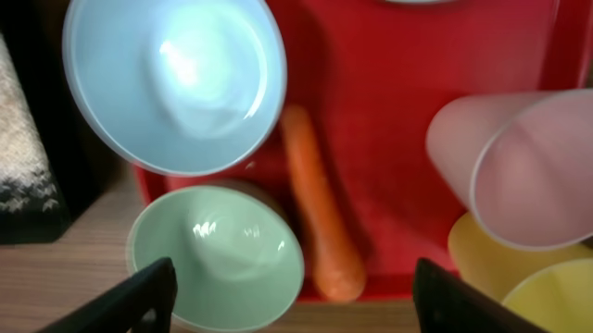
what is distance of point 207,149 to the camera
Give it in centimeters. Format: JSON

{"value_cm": 20.5}

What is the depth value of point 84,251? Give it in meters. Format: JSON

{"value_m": 0.263}

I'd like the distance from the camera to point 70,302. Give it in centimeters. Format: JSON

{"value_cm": 28.4}

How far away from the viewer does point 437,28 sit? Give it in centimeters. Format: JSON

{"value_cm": 19.2}

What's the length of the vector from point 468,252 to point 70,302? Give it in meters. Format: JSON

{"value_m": 0.349}

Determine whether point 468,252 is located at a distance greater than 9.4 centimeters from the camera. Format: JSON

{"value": true}

